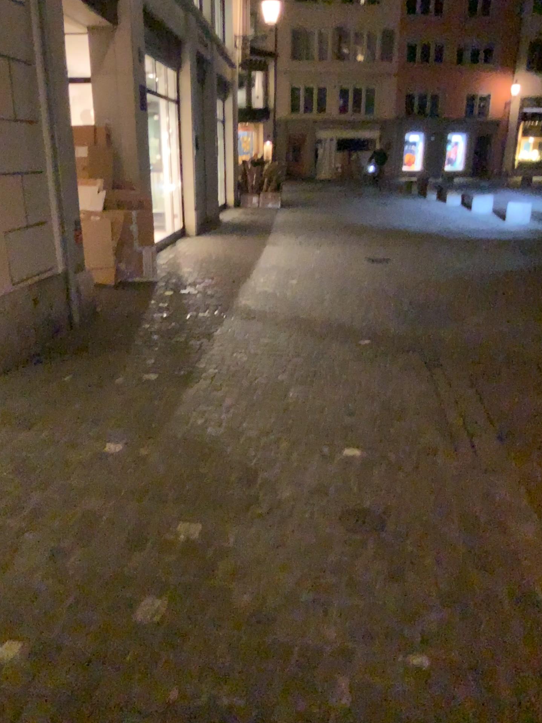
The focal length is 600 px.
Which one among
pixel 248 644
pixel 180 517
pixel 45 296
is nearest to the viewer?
pixel 248 644

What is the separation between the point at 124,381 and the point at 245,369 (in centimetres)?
81

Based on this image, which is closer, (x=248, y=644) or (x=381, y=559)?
(x=248, y=644)

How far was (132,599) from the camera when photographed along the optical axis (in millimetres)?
1942

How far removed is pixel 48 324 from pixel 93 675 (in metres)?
3.26

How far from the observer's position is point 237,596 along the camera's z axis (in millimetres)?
1973

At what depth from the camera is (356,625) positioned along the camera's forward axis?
187 cm

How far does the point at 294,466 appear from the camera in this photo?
283cm

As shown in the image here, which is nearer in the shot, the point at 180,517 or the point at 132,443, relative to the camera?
the point at 180,517

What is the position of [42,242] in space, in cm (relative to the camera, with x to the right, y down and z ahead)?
(-167, -87, 434)

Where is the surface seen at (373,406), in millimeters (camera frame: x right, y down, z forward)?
(612, 270, 3567)

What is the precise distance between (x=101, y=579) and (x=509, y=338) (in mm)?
3876

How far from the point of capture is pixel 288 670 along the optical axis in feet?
5.58

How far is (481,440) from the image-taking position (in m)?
3.16

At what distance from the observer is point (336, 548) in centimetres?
223

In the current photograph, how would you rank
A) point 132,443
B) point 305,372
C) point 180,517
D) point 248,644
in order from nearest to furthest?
point 248,644, point 180,517, point 132,443, point 305,372

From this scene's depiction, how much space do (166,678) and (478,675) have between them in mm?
875

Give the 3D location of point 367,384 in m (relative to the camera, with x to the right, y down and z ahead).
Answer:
(0.64, 0.15, 3.92)

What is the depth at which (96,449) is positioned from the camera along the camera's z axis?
293 centimetres

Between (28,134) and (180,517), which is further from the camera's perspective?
(28,134)

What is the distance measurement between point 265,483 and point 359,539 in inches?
21.5

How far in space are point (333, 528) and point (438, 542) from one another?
0.40 metres

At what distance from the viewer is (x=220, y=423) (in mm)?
3269
